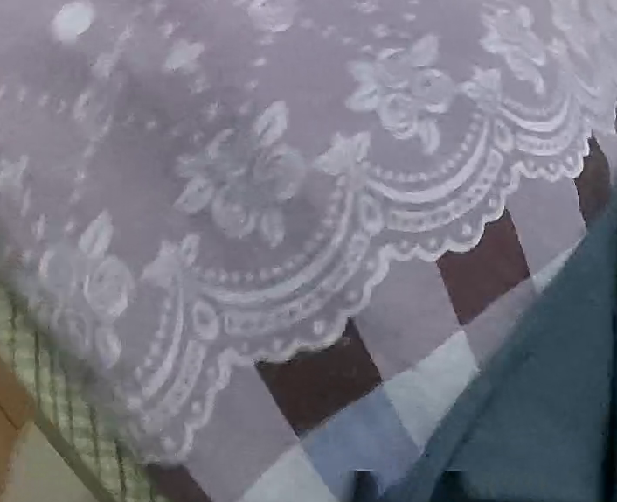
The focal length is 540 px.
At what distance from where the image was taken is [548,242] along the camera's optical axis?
0.431 ft

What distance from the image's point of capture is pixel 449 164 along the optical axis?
0.397ft

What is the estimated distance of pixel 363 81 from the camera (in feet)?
0.375

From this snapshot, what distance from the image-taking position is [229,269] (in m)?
0.108

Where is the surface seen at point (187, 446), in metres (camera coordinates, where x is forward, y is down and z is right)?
(0.106, 0.040, -0.026)

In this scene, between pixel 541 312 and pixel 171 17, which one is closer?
pixel 171 17

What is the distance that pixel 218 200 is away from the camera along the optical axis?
0.107 m

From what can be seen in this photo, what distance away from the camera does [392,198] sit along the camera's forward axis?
0.116m

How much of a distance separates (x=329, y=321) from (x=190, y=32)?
6.8 centimetres

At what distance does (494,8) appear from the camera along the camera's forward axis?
132 millimetres

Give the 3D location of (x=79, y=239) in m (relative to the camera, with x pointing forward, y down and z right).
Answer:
(0.100, -0.004, -0.045)

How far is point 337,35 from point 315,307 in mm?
60

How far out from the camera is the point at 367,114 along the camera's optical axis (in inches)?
4.49

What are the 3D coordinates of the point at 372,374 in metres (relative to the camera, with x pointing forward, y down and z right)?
(0.117, 0.027, 0.014)

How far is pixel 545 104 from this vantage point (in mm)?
136

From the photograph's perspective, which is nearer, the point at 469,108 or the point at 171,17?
the point at 171,17

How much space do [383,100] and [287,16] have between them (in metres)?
0.028

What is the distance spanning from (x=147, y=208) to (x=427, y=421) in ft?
0.262

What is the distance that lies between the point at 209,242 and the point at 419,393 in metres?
0.059

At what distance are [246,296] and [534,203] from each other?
0.076 meters
